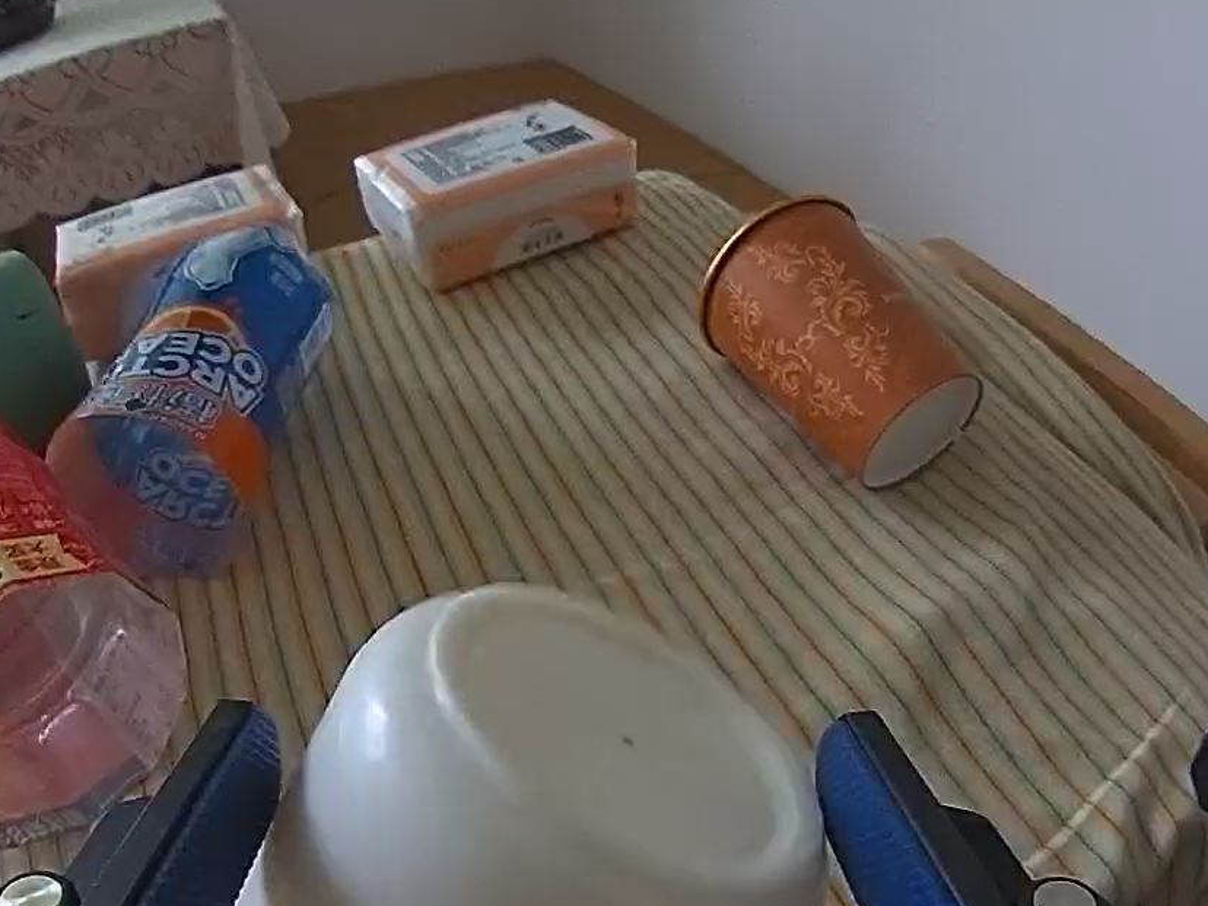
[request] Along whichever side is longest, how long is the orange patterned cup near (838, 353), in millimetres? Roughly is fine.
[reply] close to 101mm
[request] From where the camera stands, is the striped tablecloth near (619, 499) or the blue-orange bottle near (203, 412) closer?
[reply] Should be the blue-orange bottle.
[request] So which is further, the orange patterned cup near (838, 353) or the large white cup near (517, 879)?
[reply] The orange patterned cup is farther.
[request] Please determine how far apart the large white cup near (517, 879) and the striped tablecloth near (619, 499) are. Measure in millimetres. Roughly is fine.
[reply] Looks like 210mm.
